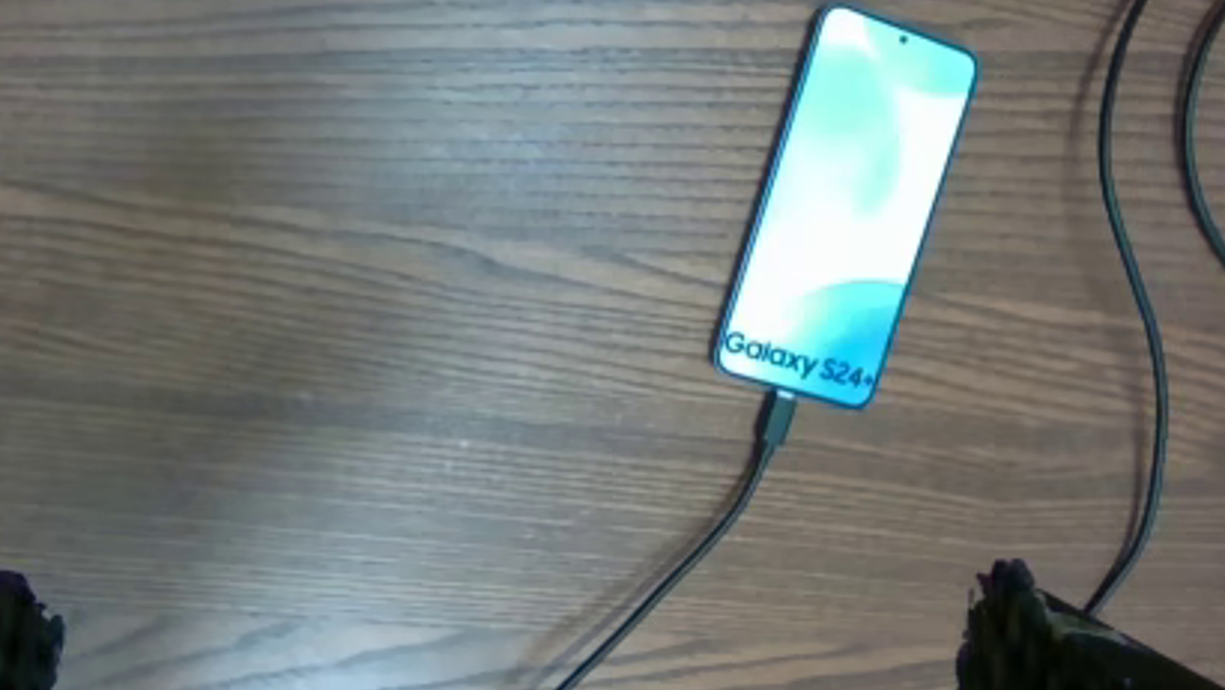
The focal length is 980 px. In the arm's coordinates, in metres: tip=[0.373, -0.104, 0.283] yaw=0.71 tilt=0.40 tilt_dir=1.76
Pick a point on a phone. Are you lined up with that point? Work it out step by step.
Phone: at (885, 79)
Going straight down, the gripper lands at: (362, 291)
Error right in the image ≈ 0.213 m
Error up in the image ≈ 0.086 m
Image right, in the arm's axes = (cos(yaw), sin(yaw)) = (cos(0.71), sin(0.71)) = (0.758, 0.652)
Image up, in the arm's axes = (-sin(yaw), cos(yaw)) = (-0.652, 0.758)
Move = error right * image right + error up * image up = 0.213 * (0.758, 0.652) + 0.086 * (-0.652, 0.758) = (0.105, 0.204) m
Target = tip + move = (0.373, -0.104) + (0.105, 0.204) = (0.478, 0.100) m
Distance to move = sqrt(0.105^2 + 0.204^2) = 0.229 m
Lined up (within 0.02 m)? 0.229 >= 0.02, so no
